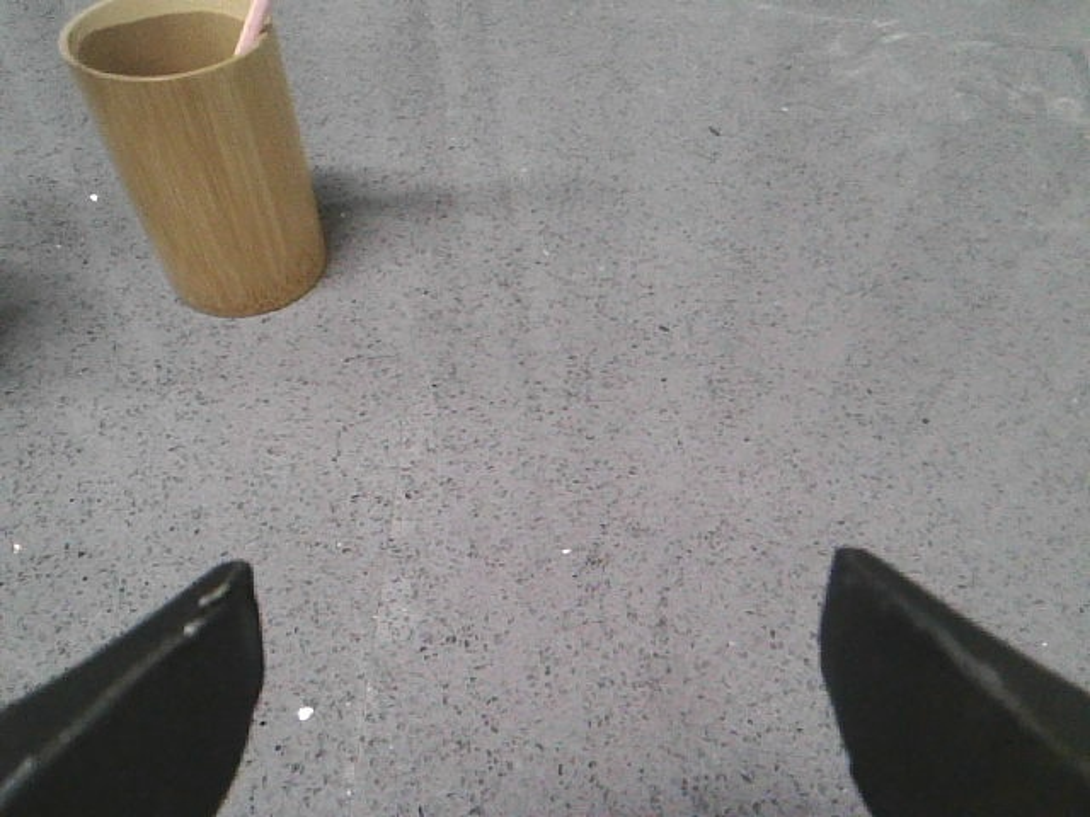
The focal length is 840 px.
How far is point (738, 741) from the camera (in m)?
0.292
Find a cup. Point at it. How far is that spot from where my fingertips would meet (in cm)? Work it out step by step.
Where the fingertips would meet: pixel (560, 618), depth ≈ 11.7 cm
Cup: pixel (195, 118), depth ≈ 32.8 cm
Forward = object depth - fingertip depth = 32.8 - 11.7 = 21.1 cm
Right of the fingertips ≈ -13.7 cm
Down from the fingertips ≈ -13.7 cm
Total distance = √(forward² + right² + down²) = √(21.1² + (-13.7)² + (-13.7)²) = 28.6 cm
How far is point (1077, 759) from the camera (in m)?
0.066
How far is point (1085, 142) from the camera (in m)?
0.523
